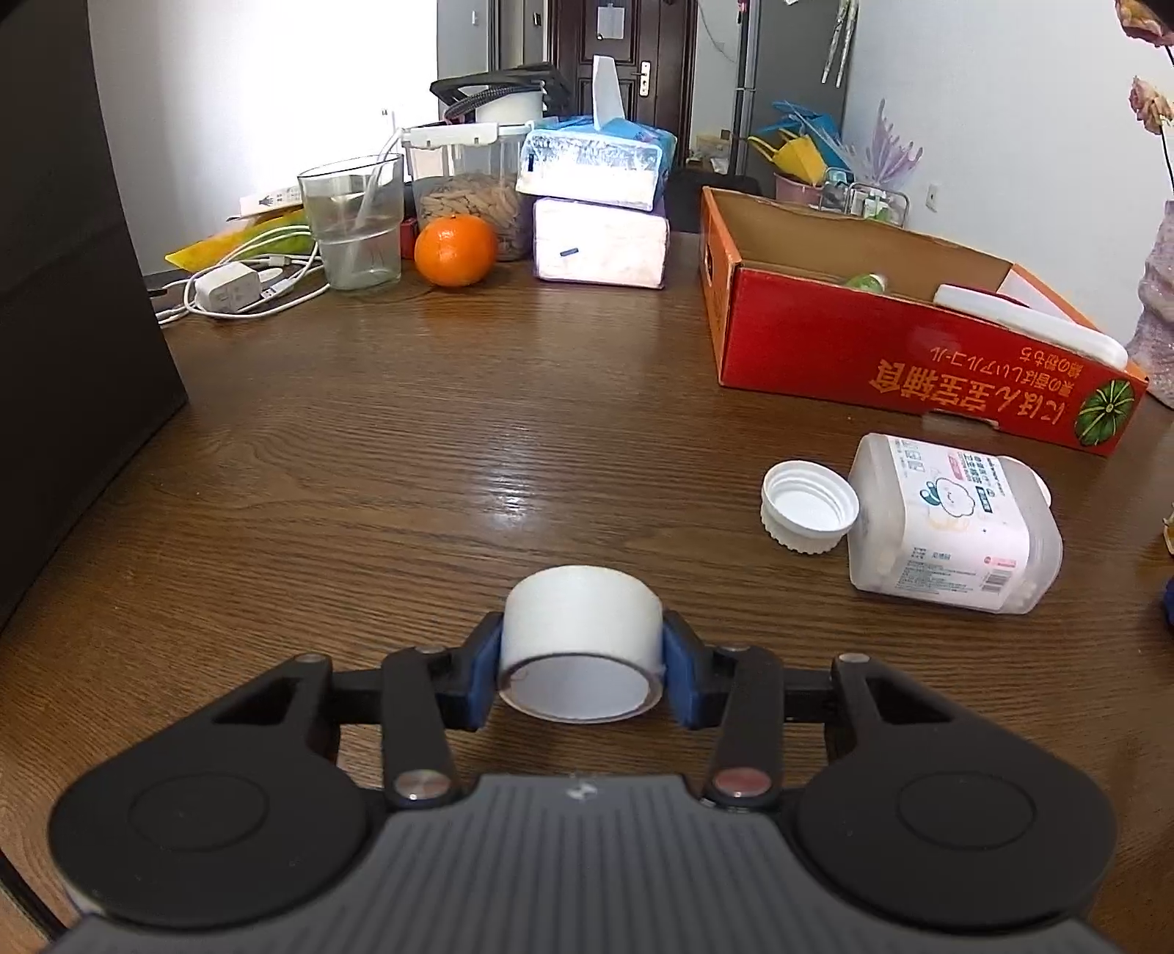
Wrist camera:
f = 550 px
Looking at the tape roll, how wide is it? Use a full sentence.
The width of the tape roll is 3.8 cm.
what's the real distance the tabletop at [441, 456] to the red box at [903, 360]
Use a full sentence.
As the crow flies, the tabletop to the red box is 24.7 cm.
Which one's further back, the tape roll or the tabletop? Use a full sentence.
Of the tape roll and the tabletop, the more distant from the viewpoint is the tabletop.
